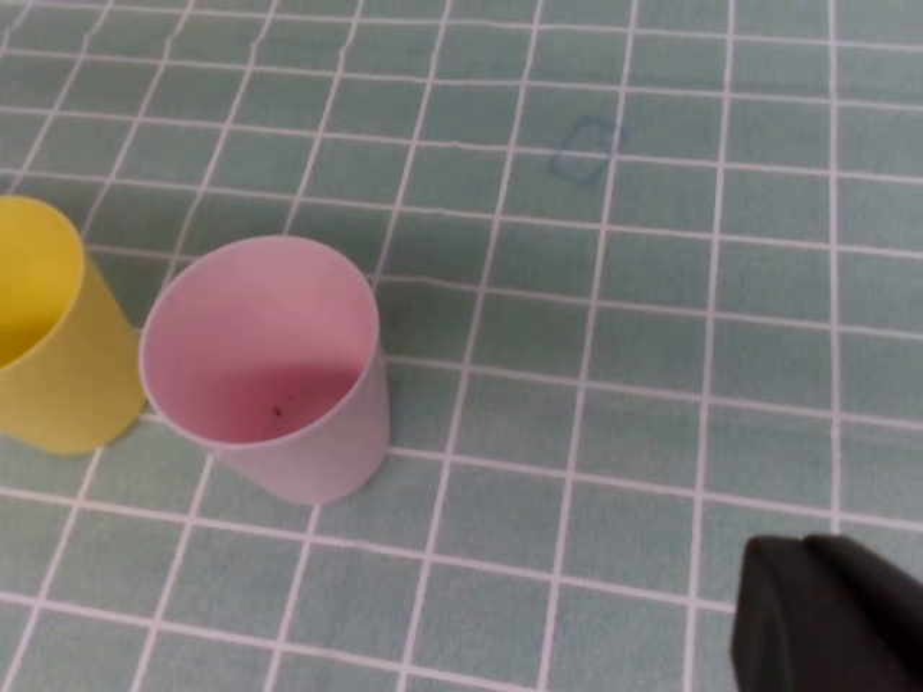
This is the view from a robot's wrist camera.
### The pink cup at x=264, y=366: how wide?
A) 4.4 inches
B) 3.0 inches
B

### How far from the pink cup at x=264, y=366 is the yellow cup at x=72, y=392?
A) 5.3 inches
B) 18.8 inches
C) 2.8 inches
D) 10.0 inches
C

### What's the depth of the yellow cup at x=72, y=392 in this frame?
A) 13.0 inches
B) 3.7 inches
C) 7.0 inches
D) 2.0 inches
A

